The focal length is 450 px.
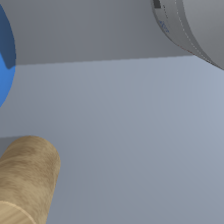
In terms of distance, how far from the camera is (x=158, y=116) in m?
0.25

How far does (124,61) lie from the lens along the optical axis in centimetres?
24.4

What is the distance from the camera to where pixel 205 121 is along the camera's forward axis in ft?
0.83

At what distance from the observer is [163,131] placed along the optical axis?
253 mm

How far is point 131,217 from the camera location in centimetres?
26.4

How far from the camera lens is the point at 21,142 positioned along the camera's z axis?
0.24 m

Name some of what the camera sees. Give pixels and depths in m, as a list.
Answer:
- cylinder (10, 209): 0.167 m

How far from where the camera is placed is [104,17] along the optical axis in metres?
0.24
